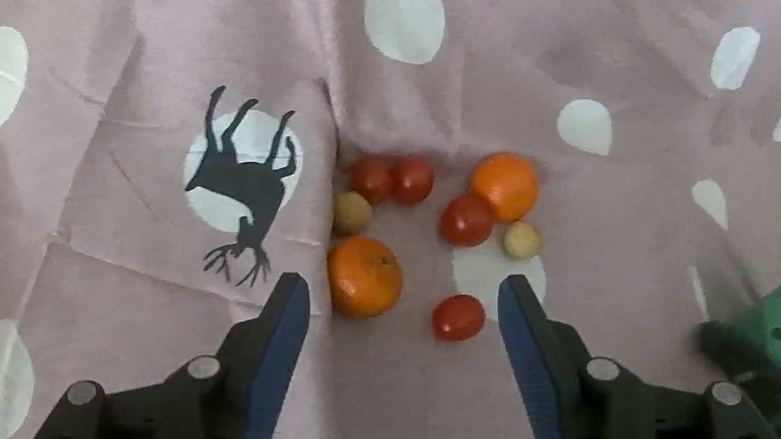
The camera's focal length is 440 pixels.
Can you estimate how wide the large orange at <366, 282> actually is? Reply in plain English.
Measured across, the large orange at <366, 282> comes to 3.6 centimetres.
the smaller orange at <505, 179>, width
Reply in plain English.
To fit around the smaller orange at <505, 179>, the fingers should spread 4.4 centimetres.
which one closer to camera, the large orange at <366, 282> or the smaller orange at <505, 179>? Reply in plain English.
Of the large orange at <366, 282> and the smaller orange at <505, 179>, the shallower in depth is the large orange.
